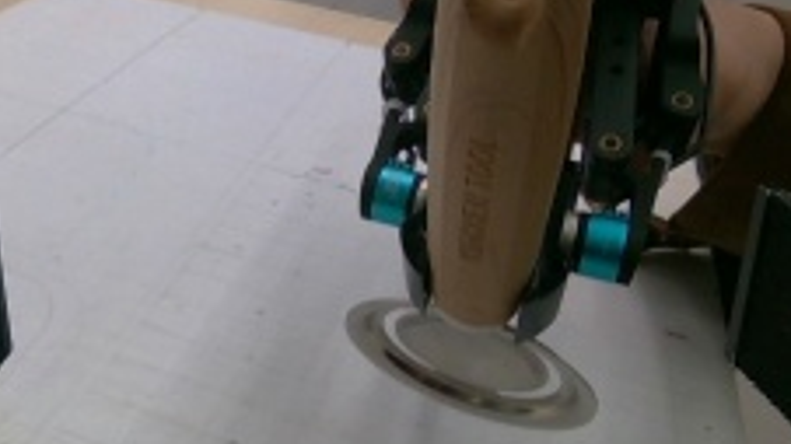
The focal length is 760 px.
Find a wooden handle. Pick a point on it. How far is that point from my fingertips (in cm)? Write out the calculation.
Where the fingertips would meet: pixel (356, 221), depth: about 11.4 cm
Wooden handle: pixel (516, 19), depth: about 12.7 cm
Forward = object depth - fingertip depth = 12.7 - 11.4 = 1.3 cm
Right of the fingertips: about 2.8 cm
Down from the fingertips: about -3.3 cm
Straight-line distance = sqrt(forward^2 + right^2 + down^2) = sqrt(1.3^2 + 2.8^2 + (-3.3)^2) = 4.5 cm
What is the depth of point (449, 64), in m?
0.14
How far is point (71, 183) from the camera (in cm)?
40.5
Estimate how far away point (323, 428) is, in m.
0.29
